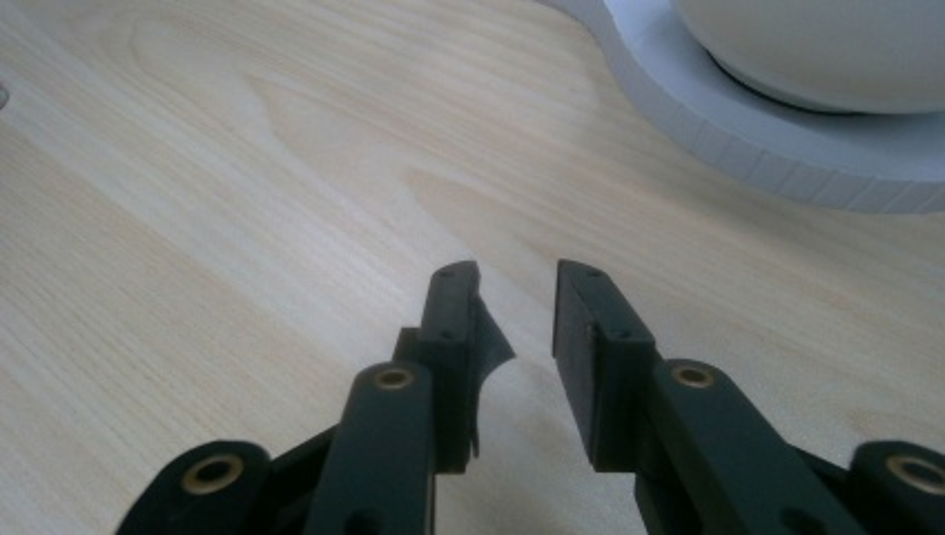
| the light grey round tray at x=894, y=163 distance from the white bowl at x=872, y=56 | 0.046 m |
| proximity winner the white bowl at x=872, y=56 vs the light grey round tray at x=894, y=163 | the white bowl |
